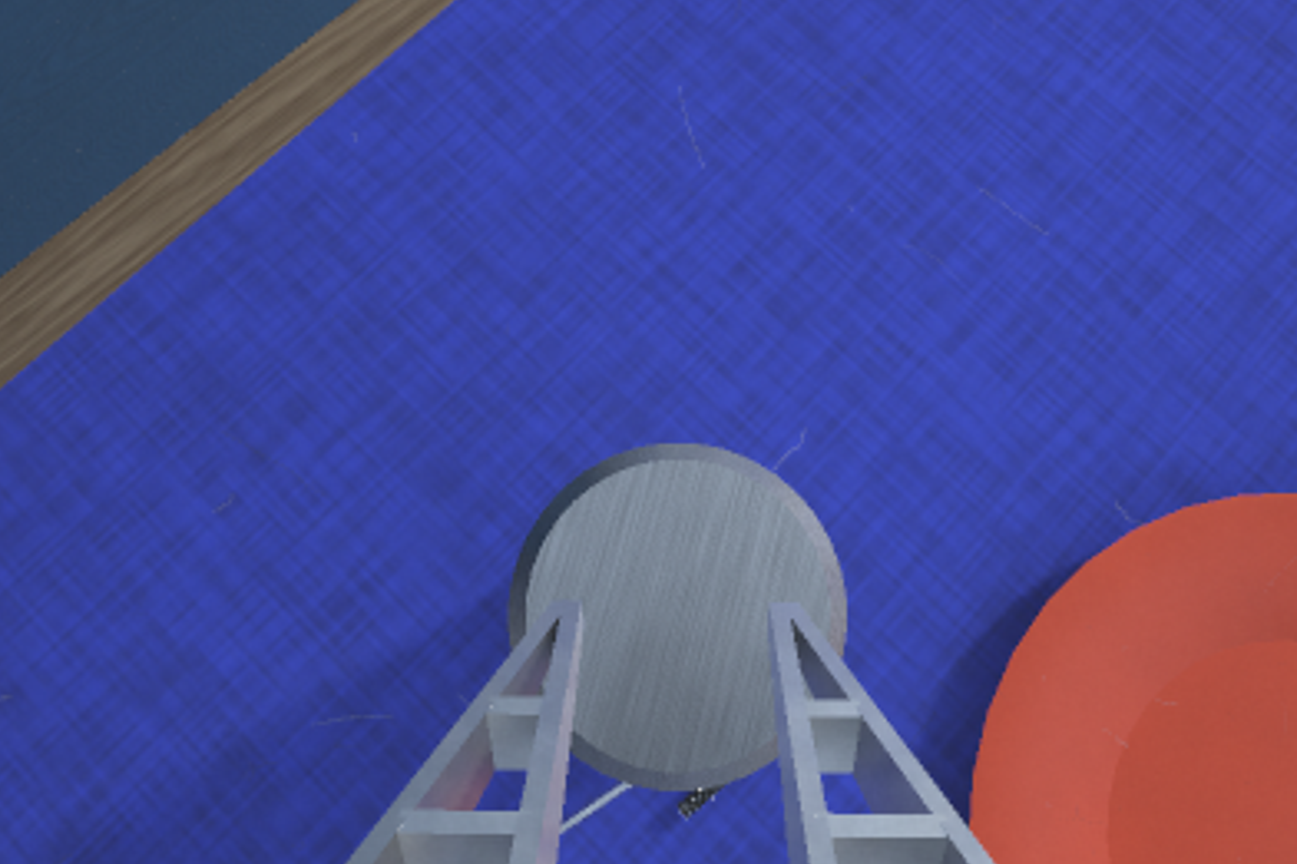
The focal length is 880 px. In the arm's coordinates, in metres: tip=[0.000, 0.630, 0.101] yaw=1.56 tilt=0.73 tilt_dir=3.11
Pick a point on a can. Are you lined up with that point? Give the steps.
Can: pixel (676, 607)
Where the gripper would land if it went straight down: (669, 607)
Offset right in the picture: about 0.001 m
Offset up in the picture: about 0.000 m
Picture right, in the arm's axes = (cos(yaw), sin(yaw)) = (cos(1.56), sin(1.56)) = (0.011, 1.000)
Picture up, in the arm's axes = (-sin(yaw), cos(yaw)) = (-1.000, 0.011)
Move = offset right * picture right + offset up * picture up = 0.001 * (0.011, 1.000) + 0.000 * (-1.000, 0.011) = (0.000, 0.001) m
Target = tip + move = (0.000, 0.630) + (0.000, 0.001) = (0.000, 0.631) m
Length of the move = sqrt(0.000^2 + 0.001^2) = 0.001 m
Lined up (within 0.02 m)? 0.001 < 0.02, so yes
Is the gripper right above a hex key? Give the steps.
Hex key: pixel (593, 806)
Where the gripper would land if it went straight down: (669, 607)
Offset right in the picture: about -0.021 m
Offset up in the picture: about -0.061 m
Picture right, in the arm's axes = (cos(yaw), sin(yaw)) = (cos(1.56), sin(1.56)) = (0.011, 1.000)
Picture up, in the arm's axes = (-sin(yaw), cos(yaw)) = (-1.000, 0.011)
Move = offset right * picture right + offset up * picture up = -0.021 * (0.011, 1.000) + (-0.061) * (-1.000, 0.011) = (0.061, -0.022) m
Target = tip + move = (0.000, 0.630) + (0.061, -0.022) = (0.061, 0.608) m
Length of the move = sqrt(0.061^2 + (-0.022)^2) = 0.065 m
Lined up (within 0.02 m)? 0.065 >= 0.02, so no
